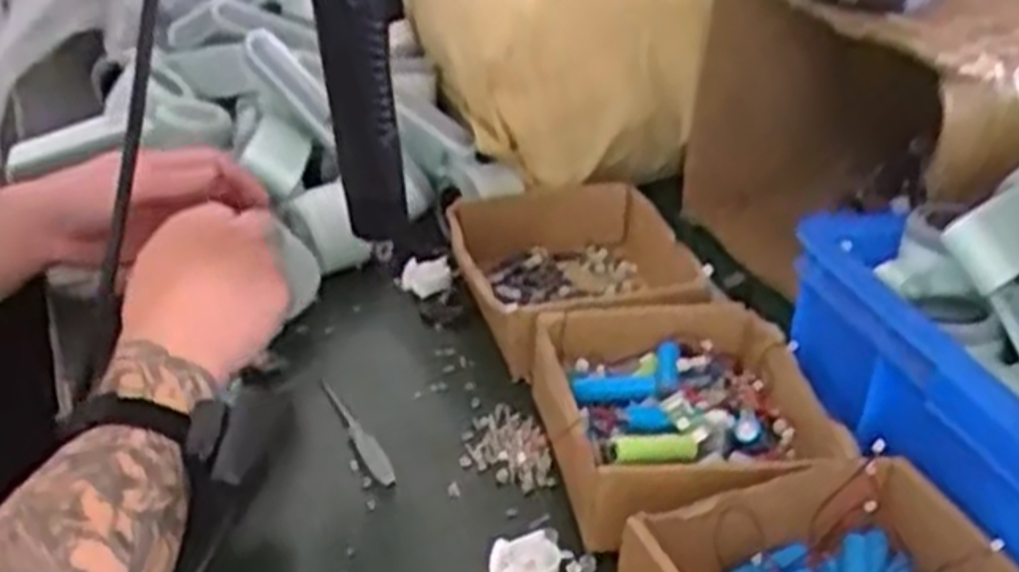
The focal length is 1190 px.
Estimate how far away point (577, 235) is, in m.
0.780
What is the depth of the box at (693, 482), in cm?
66.7
